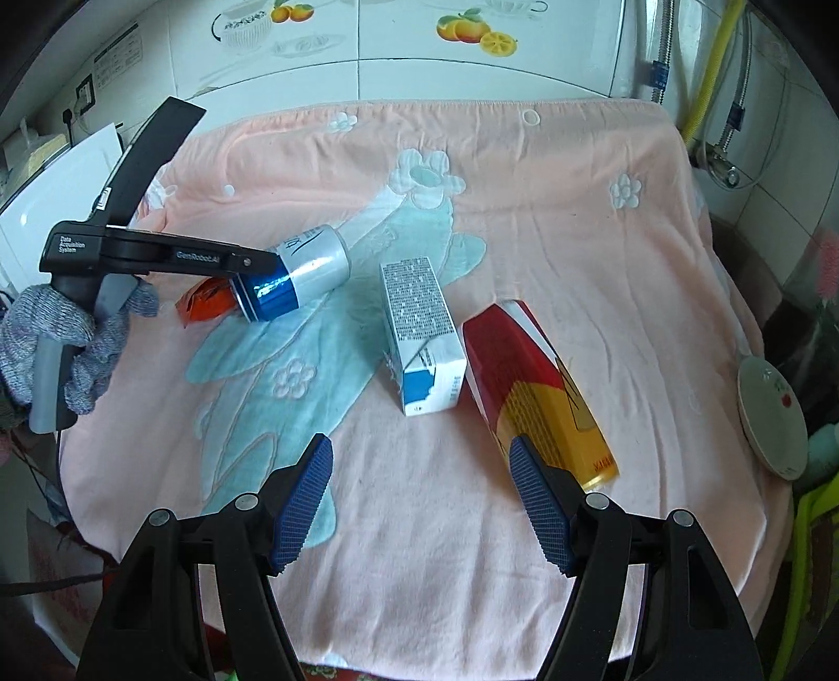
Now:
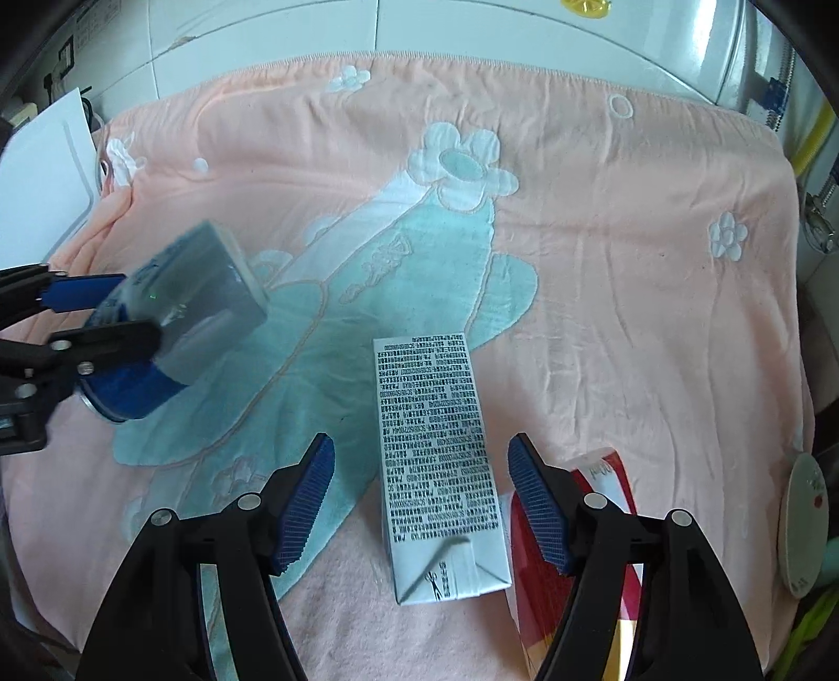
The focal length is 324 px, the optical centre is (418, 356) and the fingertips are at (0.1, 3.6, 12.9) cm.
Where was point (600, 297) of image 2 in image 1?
[532, 250]
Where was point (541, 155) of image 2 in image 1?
[476, 161]
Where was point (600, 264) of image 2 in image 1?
[531, 229]
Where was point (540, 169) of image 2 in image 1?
[477, 171]
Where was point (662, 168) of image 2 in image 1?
[560, 154]
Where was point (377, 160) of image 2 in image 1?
[367, 179]
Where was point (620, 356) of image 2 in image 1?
[549, 284]
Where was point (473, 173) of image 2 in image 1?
[434, 181]
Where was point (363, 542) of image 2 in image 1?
[380, 394]
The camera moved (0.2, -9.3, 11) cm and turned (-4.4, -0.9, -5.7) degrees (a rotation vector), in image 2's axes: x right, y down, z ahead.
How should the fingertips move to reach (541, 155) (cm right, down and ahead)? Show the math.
In image 1: (476, 161)
Lens distortion: too large to triangulate
Depth: about 20.7 cm
Right of the camera: about 9.8 cm
Down from the camera: about -15.9 cm
From the fingertips = (right, down, depth) - fingertips = (9.8, -15.9, 20.7) - (0.1, 3.6, 12.9) = (9.7, -19.5, 7.8) cm
Would closing now pinch that exact spot? no
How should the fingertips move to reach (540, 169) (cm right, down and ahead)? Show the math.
In image 1: (477, 171)
Lens distortion: too large to triangulate
Depth: about 21.6 cm
Right of the camera: about 9.9 cm
Down from the camera: about -15.1 cm
From the fingertips = (right, down, depth) - fingertips = (9.9, -15.1, 21.6) - (0.1, 3.6, 12.9) = (9.8, -18.7, 8.7) cm
Would closing now pinch that exact spot? no
